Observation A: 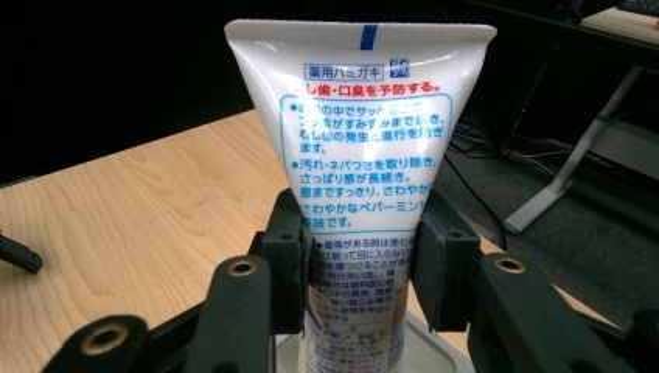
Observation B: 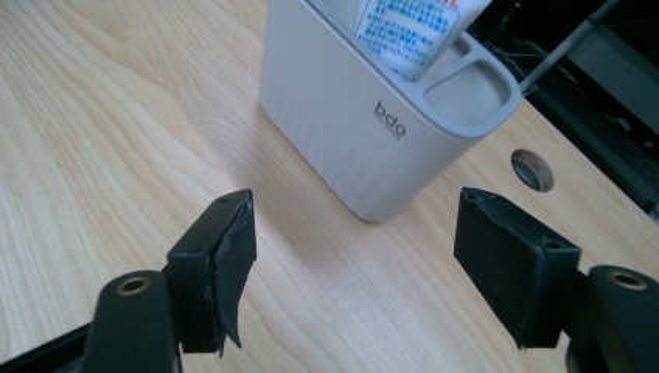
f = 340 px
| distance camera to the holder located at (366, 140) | 0.6 ft |
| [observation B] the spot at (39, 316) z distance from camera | 0.5 ft |
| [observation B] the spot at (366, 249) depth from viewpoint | 0.8 ft |
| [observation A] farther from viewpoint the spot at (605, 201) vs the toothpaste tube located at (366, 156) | The spot at (605, 201) |
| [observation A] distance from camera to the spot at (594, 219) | 4.9 ft |
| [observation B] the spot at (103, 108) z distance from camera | 0.8 ft |
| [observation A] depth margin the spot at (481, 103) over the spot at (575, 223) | 1.6 ft |
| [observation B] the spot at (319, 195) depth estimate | 0.8 ft |
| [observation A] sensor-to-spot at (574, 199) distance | 5.2 ft |
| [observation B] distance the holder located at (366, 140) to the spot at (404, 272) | 0.3 ft |
